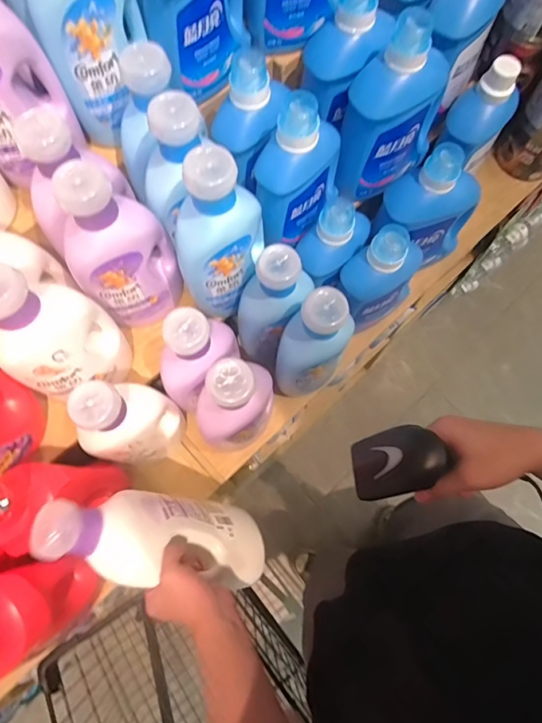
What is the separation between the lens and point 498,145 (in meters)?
1.088

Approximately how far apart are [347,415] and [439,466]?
1.165 meters

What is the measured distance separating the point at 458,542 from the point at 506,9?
3.312 ft

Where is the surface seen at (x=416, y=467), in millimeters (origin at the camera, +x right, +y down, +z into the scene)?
(148, 108, 452)

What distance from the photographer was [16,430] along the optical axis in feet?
2.191

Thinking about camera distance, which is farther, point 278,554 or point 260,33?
point 278,554

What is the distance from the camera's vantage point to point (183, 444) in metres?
0.855

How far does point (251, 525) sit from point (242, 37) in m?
0.826

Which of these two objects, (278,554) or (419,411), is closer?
(278,554)

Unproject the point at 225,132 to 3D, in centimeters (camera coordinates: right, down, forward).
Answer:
(-7.2, -36.5, 70.7)

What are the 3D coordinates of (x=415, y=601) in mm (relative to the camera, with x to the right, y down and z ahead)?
(194, 322, 598)

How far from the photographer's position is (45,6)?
53.9cm

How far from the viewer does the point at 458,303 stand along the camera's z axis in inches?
74.23

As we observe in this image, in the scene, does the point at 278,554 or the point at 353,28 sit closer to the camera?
the point at 353,28

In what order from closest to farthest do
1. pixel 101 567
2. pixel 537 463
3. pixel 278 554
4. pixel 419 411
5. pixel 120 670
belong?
pixel 537 463
pixel 101 567
pixel 120 670
pixel 278 554
pixel 419 411

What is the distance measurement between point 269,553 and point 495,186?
51.52 inches

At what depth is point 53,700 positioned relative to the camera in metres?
0.762

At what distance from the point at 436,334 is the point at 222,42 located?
139.3 cm

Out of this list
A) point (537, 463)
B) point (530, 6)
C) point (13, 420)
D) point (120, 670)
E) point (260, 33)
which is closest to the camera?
point (537, 463)

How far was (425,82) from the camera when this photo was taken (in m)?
0.706

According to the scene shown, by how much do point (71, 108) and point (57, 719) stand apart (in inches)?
38.42

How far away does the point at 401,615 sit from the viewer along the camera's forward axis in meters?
0.588

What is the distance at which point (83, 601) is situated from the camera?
0.700 meters
